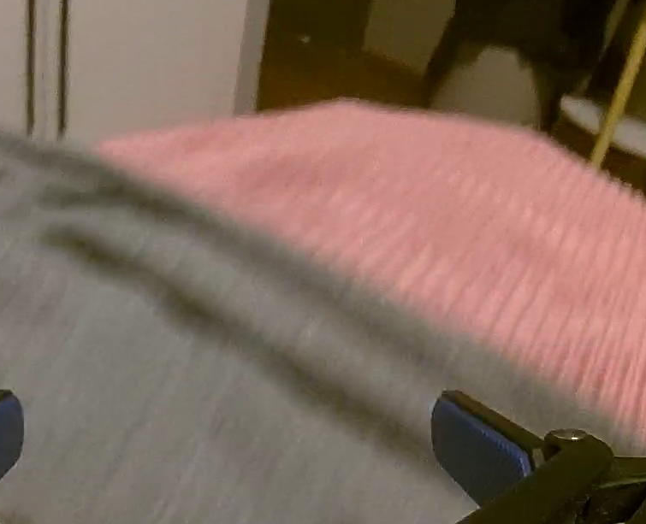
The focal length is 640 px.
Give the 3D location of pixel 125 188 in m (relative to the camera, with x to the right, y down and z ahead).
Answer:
(-0.114, -0.043, 0.360)

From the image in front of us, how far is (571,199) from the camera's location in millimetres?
484

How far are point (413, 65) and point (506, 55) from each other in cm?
81.2

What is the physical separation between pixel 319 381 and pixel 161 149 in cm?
23.6

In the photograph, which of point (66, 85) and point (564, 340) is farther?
point (66, 85)

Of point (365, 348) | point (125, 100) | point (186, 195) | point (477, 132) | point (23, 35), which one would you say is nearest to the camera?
point (365, 348)

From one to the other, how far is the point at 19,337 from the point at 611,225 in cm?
40.9

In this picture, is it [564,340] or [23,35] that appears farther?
[23,35]

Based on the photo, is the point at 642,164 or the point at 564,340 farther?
the point at 642,164

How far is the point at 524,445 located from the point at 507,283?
27.2 cm

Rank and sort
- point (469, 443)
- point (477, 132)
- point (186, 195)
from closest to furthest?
1. point (469, 443)
2. point (186, 195)
3. point (477, 132)

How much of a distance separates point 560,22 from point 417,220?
1501 millimetres

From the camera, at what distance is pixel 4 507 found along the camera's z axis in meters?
0.190

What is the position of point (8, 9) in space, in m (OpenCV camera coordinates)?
(-0.548, -0.451, 0.984)

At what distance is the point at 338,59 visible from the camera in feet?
8.308

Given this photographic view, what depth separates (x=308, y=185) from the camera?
427mm

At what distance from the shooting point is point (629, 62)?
54.56 inches

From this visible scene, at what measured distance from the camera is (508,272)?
37.8cm

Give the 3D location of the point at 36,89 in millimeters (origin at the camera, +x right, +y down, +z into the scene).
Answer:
(-534, -326, 1097)

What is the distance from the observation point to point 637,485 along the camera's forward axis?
0.290 feet

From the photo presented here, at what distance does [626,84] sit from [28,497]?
155.6 cm

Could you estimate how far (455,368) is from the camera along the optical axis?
0.980 ft

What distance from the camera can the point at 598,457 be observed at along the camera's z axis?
0.092 m
